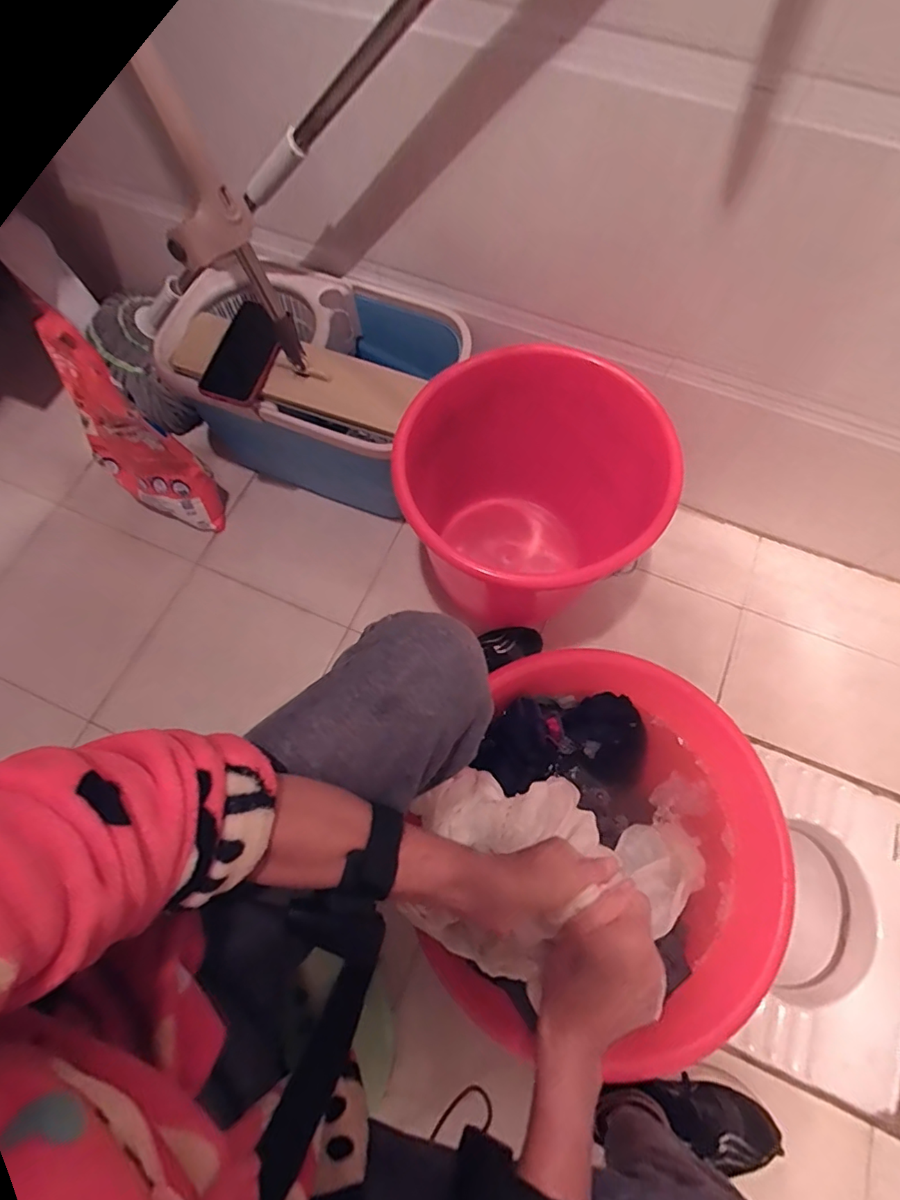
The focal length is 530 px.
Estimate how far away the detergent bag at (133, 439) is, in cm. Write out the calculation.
Edge pixels: (35, 327), (224, 529)
True size ≈ 44.3 cm
Size in pixels = sqrt((224 - 35)^2 + (529 - 327)^2) = 277 px
Depth = focal length * true size / size in pixels = 530 * 44.3 / 277 = 84.8 cm
